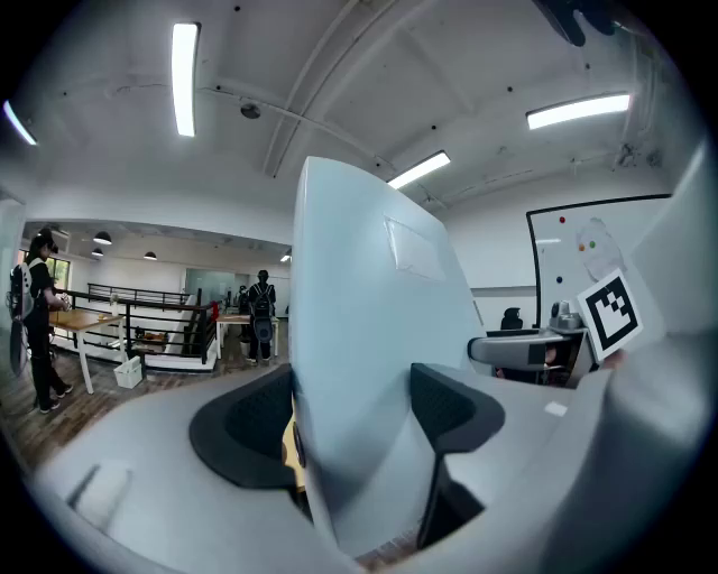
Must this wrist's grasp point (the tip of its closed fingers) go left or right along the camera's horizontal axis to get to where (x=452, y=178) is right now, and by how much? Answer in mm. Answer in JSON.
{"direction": "right", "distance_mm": 1638}

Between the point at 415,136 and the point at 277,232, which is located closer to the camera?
the point at 415,136

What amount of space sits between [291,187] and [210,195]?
148.7cm

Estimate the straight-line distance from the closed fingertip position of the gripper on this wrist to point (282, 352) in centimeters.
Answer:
402.5

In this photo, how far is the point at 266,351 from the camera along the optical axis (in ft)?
9.55

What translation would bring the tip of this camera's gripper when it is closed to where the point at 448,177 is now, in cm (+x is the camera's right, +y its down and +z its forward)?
(155.3, -185.9, 224.3)

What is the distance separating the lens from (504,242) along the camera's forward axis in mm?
2211

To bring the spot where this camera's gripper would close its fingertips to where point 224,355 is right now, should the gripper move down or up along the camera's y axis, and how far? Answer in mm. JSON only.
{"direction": "down", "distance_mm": 1357}

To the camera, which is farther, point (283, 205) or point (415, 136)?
point (283, 205)

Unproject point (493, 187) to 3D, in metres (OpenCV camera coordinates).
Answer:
(2.356, -1.665, 2.180)

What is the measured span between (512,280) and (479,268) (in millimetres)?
593

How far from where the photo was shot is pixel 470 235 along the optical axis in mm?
2699

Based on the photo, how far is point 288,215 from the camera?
293.9 centimetres

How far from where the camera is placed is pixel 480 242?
8.369ft

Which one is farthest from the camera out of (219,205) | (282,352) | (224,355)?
(282,352)

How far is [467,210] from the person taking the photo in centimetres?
272.5

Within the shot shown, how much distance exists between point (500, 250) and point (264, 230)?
13.216 feet

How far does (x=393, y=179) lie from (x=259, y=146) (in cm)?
226.5

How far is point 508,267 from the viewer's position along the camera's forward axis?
217.0 centimetres

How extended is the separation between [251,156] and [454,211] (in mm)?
3947

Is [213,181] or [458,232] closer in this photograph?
[213,181]

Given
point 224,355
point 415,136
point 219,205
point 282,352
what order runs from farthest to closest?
point 282,352, point 224,355, point 219,205, point 415,136

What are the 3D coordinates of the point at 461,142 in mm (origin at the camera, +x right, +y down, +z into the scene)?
(1439, -1925, 1657)

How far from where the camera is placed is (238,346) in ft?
11.17

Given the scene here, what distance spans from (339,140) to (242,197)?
6.092ft

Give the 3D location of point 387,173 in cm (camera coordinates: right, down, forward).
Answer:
(58.4, -201.9, 270.0)

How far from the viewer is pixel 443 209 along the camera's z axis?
3.13m
